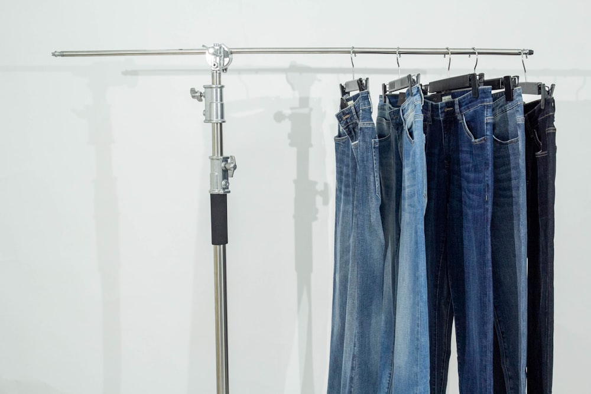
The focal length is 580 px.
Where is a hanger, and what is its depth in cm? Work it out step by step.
Pixel: (352, 85)
Endpoints: (343, 108), (353, 46)
Size in the image = sqrt((353 - 343)^2 + (108 - 46)^2) = 63 px
Actual size: about 32.3 cm
Distance from the camera = focal length * actual size / size in the image = 580 * 32.3 / 63 = 297.4 cm
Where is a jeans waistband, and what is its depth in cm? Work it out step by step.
Pixel: (457, 103)
Endpoints: (422, 112), (492, 94)
Size in the image = sqrt((492 - 422)^2 + (112 - 94)^2) = 72 px
Actual size: about 34.6 cm
Distance from the camera = focal length * actual size / size in the image = 580 * 34.6 / 72 = 278.7 cm
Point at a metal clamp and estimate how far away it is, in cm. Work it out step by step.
Pixel: (211, 103)
Endpoints: (204, 85), (219, 122)
Size in the image = sqrt((219 - 204)^2 + (122 - 85)^2) = 40 px
Actual size: about 20.4 cm
Distance from the camera = focal length * actual size / size in the image = 580 * 20.4 / 40 = 295.8 cm
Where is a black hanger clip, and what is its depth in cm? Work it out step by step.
Pixel: (458, 84)
Endpoints: (428, 87), (483, 81)
Size in the image = sqrt((483 - 428)^2 + (87 - 81)^2) = 55 px
Actual size: about 26.8 cm
Distance from the camera = focal length * actual size / size in the image = 580 * 26.8 / 55 = 282.6 cm
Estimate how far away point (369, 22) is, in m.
3.74
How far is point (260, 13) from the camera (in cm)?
373.3
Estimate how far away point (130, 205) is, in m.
3.86
